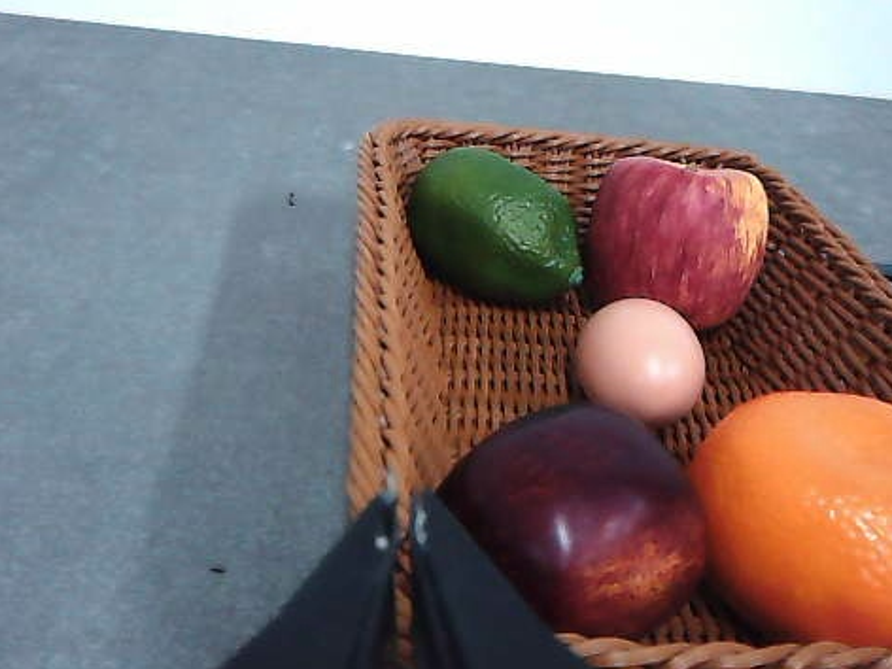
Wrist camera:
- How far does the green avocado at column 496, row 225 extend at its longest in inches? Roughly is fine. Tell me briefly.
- Roughly 3 inches.
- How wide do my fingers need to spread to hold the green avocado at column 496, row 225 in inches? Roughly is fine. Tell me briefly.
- Approximately 2 inches.
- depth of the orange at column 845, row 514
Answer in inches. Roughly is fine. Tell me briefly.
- About 8 inches.
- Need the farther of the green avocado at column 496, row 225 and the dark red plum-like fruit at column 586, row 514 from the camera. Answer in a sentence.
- The farther one is the green avocado.
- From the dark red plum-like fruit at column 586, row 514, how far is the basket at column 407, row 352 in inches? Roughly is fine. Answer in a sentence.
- That's roughly 3 inches.
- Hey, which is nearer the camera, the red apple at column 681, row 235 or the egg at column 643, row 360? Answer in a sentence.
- The egg is in front.
